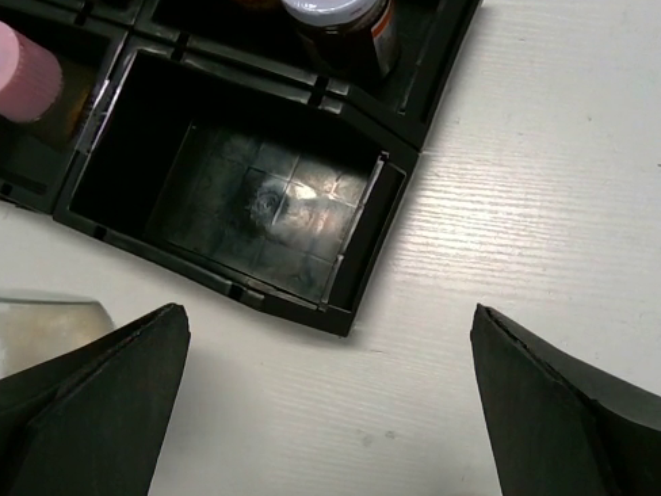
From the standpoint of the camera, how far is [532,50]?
1.123ft

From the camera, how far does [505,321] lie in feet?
0.41

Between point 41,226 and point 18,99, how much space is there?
128 mm

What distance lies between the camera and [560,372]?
0.09 meters

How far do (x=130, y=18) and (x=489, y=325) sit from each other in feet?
0.96

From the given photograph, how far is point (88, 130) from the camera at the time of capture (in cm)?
31.4

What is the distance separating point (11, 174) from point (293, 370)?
0.874 feet

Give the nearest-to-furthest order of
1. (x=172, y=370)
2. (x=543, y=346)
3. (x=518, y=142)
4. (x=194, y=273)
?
(x=543, y=346)
(x=172, y=370)
(x=194, y=273)
(x=518, y=142)

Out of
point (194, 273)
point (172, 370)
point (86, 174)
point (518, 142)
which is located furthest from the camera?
point (518, 142)

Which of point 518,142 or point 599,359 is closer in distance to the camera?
point 599,359

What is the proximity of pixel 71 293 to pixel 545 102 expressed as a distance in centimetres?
35.5

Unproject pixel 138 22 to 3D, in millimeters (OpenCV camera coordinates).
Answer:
(-113, -133, 317)

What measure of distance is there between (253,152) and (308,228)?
68 mm

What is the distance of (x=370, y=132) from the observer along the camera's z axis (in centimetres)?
29.8

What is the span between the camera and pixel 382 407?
1.088ft

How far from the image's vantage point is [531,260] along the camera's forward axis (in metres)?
0.32

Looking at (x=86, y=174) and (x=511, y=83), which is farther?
(x=511, y=83)

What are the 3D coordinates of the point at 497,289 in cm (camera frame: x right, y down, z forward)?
(10.4, 2.6, 32.6)

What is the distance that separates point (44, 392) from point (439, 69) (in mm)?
293

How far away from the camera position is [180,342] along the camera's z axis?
5.68 inches

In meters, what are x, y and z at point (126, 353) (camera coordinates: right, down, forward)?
(-0.042, 0.022, 0.110)

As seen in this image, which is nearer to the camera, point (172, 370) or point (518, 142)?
point (172, 370)

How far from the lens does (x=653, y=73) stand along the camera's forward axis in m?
0.32
